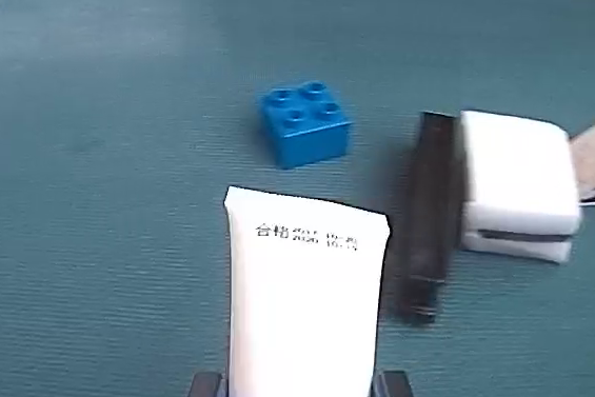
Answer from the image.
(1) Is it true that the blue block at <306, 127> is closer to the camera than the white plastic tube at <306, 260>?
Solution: no
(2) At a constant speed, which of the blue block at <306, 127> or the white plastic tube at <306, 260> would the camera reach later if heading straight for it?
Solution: the blue block
